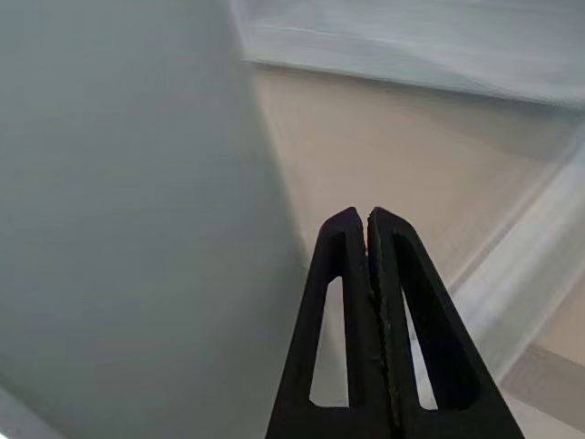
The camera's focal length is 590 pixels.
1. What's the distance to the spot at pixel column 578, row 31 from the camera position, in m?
about 0.446 metres
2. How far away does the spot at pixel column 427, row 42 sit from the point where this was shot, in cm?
about 48.4 centimetres
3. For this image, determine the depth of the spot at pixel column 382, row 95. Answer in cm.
about 51.8 centimetres
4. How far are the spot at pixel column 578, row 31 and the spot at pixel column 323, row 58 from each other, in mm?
about 206 millimetres
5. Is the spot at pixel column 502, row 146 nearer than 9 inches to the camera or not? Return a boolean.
false
